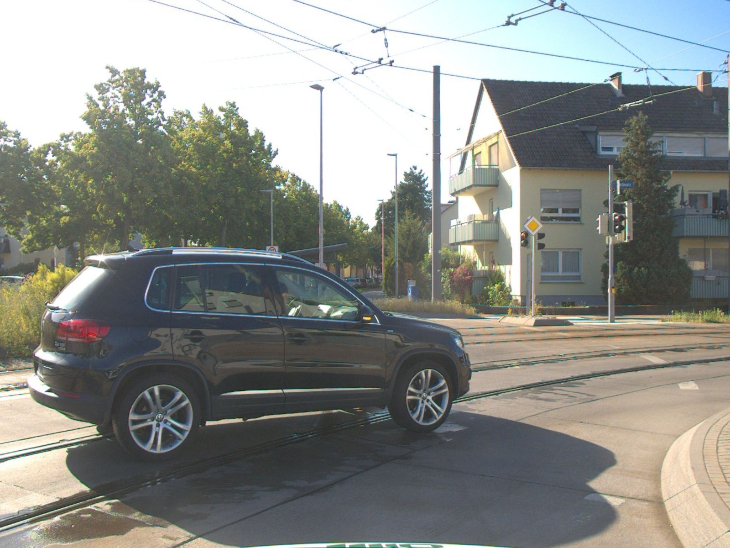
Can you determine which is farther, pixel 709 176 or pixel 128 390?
pixel 709 176

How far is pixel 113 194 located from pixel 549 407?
124 feet

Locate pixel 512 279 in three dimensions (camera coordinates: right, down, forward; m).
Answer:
(7.33, 0.25, 36.96)

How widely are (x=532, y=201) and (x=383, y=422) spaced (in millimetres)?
30280

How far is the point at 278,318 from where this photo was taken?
253 inches

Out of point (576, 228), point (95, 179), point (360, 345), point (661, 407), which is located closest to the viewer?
point (360, 345)

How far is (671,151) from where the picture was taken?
37.3m

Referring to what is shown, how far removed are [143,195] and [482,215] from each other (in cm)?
1906

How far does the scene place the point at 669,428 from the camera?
750 centimetres

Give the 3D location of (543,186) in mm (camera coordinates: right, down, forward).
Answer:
(8609, -4028, 35859)

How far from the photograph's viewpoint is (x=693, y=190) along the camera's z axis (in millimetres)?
37146

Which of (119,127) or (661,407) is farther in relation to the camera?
(119,127)

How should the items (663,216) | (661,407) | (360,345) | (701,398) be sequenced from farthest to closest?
(663,216) > (701,398) > (661,407) > (360,345)

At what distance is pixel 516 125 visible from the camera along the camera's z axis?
1487 inches

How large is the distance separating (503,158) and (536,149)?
234cm

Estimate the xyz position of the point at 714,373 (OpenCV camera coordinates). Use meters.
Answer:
(5.31, 1.44, 11.34)

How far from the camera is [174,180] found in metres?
46.3

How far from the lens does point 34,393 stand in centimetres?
542

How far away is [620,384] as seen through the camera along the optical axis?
1002cm

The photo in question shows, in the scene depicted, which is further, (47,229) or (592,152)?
(47,229)

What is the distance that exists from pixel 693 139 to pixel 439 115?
574 inches

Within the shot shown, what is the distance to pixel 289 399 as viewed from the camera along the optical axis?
21.0 feet

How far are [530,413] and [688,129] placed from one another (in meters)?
33.2
